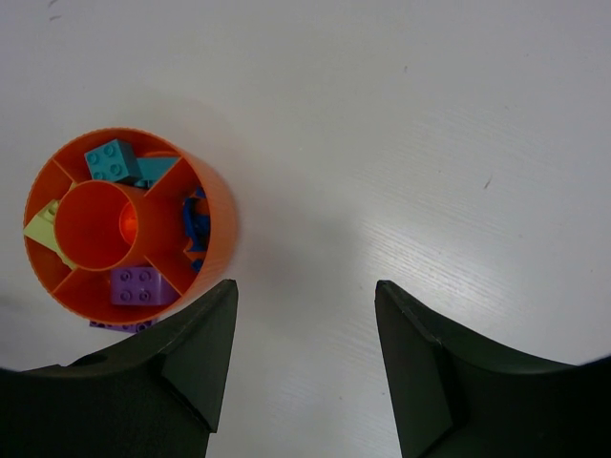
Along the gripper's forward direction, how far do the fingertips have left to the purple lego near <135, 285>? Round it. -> Around 8 centimetres.
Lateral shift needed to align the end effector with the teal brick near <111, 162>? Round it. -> Left by 15 centimetres.
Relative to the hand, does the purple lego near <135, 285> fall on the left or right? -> Left.
